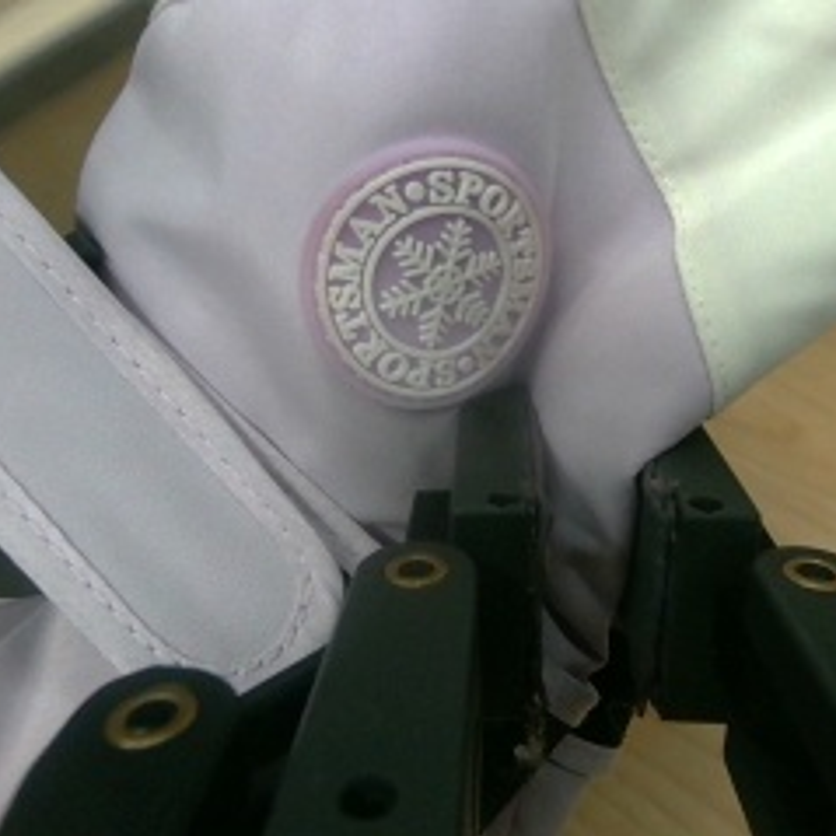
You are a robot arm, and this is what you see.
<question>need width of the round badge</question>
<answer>25 mm, roughly.</answer>
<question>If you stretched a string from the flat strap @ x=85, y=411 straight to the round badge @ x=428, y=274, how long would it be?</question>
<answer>Around 40 mm.</answer>
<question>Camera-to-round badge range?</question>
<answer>84 mm or so.</answer>
